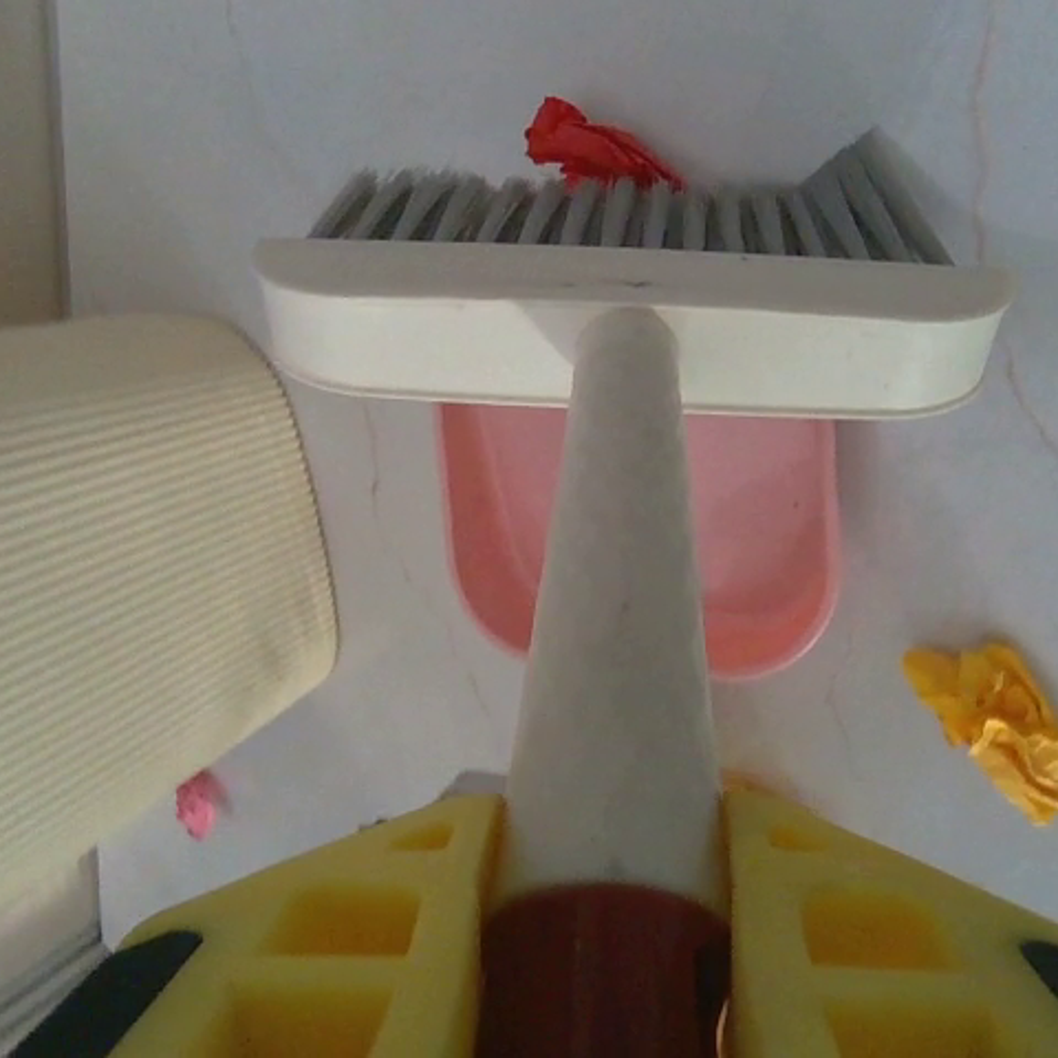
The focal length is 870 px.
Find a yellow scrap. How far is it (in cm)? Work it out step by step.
Pixel: (992, 724)
Endpoints: (966, 747), (1043, 693)
Apparent span = √((1043 − 966)² + (747 − 693)²) = 94 px
Real span ≈ 2.7 cm
Depth = focal length × real span / apparent span = 870 × 2.7 / 94 = 25.0 cm
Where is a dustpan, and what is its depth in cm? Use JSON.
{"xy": [765, 549], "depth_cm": 28.2}
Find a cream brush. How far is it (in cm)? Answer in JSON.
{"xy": [633, 331], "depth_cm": 15.1}
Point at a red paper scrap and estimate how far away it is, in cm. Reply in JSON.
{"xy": [596, 144], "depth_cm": 25.5}
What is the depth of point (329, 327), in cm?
16.4
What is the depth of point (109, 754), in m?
0.326
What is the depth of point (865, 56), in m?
0.221
